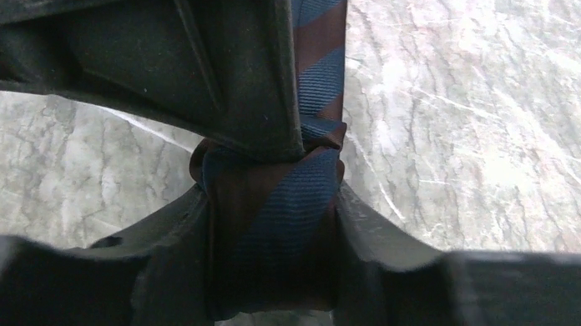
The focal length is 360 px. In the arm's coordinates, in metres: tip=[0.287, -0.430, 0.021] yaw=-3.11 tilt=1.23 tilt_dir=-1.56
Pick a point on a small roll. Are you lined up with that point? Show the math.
Small roll: at (275, 226)
Going straight down, the gripper lands at: (279, 178)
Offset right in the picture ≈ -0.002 m
Offset up in the picture ≈ -0.023 m
Picture right, in the arm's axes = (cos(yaw), sin(yaw)) = (cos(-3.11), sin(-3.11)) = (-1.000, -0.032)
Picture up, in the arm's axes = (-sin(yaw), cos(yaw)) = (0.032, -1.000)
Move = offset right × picture right + offset up × picture up = -0.002 × (-1.000, -0.032) + (-0.023) × (0.032, -1.000) = (0.001, 0.023) m
Target = tip + move = (0.287, -0.430) + (0.001, 0.023) = (0.288, -0.407) m
Distance to move = √(0.001² + 0.023²) = 0.023 m
Lined up (within 0.02 m)? 0.023 ≥ 0.02, so no
